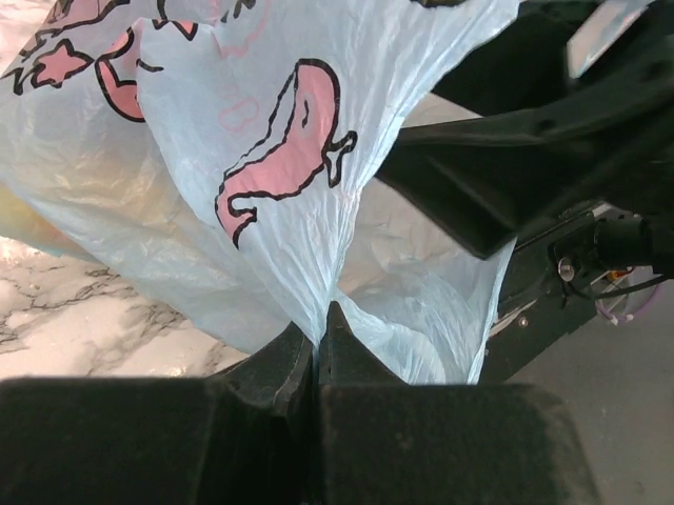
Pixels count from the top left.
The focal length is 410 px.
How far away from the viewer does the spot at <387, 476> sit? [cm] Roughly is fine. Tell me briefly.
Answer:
Along the camera's viewing axis, the spot at <387, 476> is 3 cm out.
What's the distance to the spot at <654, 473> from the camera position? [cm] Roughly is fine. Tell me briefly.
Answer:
Along the camera's viewing axis, the spot at <654, 473> is 58 cm out.
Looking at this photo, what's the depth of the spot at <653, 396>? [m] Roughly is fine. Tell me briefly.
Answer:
The distance from the camera to the spot at <653, 396> is 0.59 m.
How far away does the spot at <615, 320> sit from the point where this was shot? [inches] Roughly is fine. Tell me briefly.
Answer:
In camera coordinates, the spot at <615, 320> has a depth of 22 in.
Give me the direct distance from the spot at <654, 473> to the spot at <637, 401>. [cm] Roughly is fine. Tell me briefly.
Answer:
The 3D distance between the spot at <654, 473> and the spot at <637, 401> comes to 11 cm.
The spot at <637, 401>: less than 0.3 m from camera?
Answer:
no
